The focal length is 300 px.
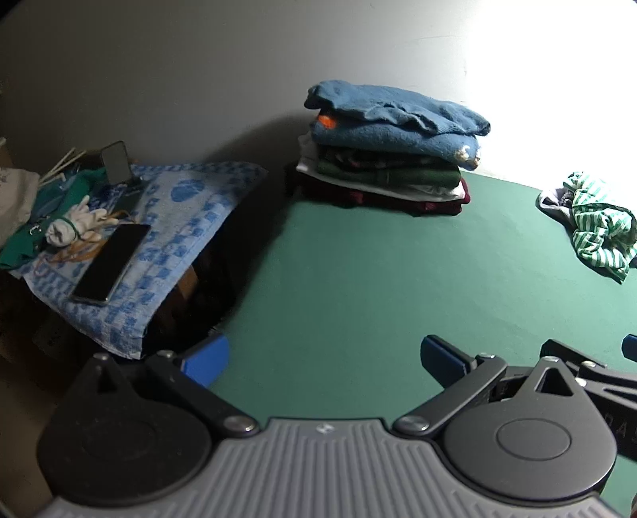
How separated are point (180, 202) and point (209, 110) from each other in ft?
0.85

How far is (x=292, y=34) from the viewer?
1.473ft

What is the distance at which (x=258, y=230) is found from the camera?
78.4 centimetres

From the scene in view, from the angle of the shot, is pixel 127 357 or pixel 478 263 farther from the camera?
pixel 478 263

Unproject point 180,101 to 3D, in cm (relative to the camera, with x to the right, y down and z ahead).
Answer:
(-35.3, -39.1, 56.5)

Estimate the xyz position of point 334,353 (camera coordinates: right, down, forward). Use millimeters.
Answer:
(6, 84, 278)

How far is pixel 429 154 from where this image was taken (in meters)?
0.37

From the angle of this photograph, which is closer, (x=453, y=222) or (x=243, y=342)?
(x=243, y=342)

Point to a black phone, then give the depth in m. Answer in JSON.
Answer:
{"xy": [111, 267], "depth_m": 0.355}

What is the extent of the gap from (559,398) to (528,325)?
0.983ft

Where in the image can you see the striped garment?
(600, 223)

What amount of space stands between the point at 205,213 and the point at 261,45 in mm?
364

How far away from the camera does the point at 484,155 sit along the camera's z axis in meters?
0.56

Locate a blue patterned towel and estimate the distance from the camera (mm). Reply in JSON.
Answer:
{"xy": [167, 230], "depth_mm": 430}

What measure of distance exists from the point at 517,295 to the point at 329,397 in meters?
0.27

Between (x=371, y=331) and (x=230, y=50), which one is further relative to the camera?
(x=230, y=50)

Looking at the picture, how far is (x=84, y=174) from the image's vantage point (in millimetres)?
505

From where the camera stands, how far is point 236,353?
0.27m

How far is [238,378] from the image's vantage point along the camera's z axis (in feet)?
0.83

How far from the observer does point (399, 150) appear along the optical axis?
376 millimetres
